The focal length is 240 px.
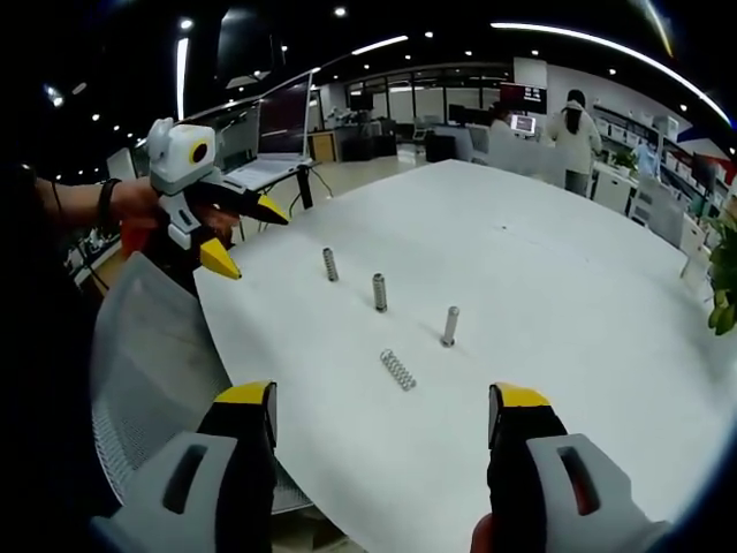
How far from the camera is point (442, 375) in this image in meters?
0.252

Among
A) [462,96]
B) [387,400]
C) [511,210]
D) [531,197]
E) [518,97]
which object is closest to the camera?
[387,400]

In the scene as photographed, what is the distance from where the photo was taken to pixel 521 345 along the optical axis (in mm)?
266

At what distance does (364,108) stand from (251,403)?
5768 mm

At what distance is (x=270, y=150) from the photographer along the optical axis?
25.03 inches

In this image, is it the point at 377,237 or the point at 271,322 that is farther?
the point at 377,237

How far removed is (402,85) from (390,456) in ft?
21.002

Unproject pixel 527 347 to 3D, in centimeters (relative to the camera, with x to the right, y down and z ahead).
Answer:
(19.2, 8.4, 26.1)

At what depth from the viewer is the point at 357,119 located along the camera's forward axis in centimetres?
448.7

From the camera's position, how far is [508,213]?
0.561m

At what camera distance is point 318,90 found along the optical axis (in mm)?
4452

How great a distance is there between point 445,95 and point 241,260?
6.120m

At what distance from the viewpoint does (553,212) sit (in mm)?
569

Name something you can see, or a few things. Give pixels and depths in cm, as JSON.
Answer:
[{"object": "spring", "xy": [399, 369], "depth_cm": 26.3}]

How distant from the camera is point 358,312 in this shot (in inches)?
13.36

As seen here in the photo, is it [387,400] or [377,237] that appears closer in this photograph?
[387,400]

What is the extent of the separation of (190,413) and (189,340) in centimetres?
15.5

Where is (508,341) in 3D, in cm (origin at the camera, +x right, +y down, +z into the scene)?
(16.8, 7.7, 27.3)
